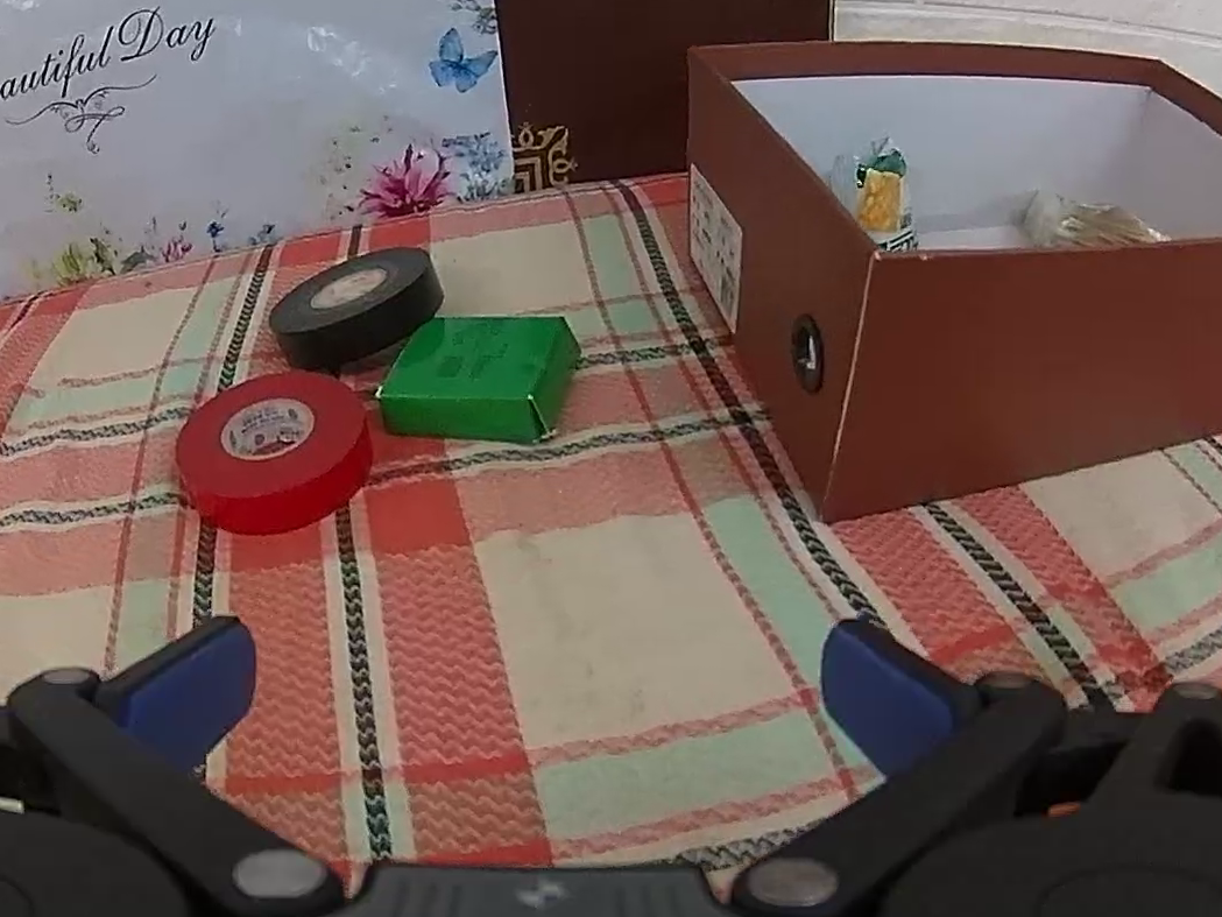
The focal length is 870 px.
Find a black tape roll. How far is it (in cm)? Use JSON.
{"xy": [355, 309], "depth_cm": 32.7}
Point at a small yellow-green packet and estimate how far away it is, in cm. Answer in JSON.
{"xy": [881, 196], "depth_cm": 32.9}
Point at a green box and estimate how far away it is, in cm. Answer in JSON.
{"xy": [479, 378], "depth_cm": 30.3}
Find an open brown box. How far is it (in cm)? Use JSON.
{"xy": [1092, 361], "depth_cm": 23.2}
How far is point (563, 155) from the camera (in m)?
0.468
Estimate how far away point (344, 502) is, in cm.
28.3
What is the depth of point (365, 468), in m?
0.291
